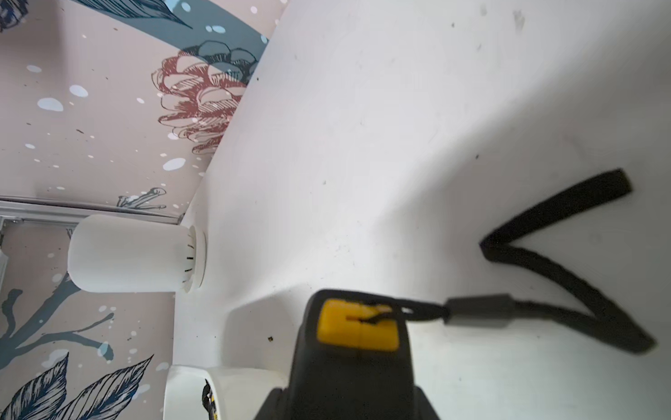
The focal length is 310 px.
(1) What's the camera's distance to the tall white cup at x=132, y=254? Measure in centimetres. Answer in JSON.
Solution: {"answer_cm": 47.7}
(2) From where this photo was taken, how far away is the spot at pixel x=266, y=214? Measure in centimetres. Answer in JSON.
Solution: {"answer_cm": 33.3}
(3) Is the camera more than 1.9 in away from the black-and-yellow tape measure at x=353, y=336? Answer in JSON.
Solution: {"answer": true}
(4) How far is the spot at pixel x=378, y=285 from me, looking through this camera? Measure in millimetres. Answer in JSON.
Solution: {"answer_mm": 179}
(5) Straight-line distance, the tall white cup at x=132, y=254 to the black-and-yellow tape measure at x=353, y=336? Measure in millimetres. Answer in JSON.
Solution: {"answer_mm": 513}
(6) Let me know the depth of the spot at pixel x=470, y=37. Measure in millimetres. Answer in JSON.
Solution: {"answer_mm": 148}
